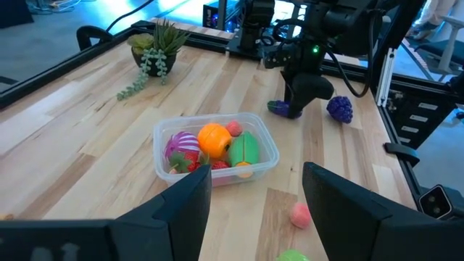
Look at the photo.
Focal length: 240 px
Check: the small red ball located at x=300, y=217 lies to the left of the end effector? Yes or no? no
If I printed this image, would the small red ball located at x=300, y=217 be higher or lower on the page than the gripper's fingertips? lower
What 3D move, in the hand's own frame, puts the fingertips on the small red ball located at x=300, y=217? 7.5 cm to the right, then 15.2 cm down, then 15.2 cm forward
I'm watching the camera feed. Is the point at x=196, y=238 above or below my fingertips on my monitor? below
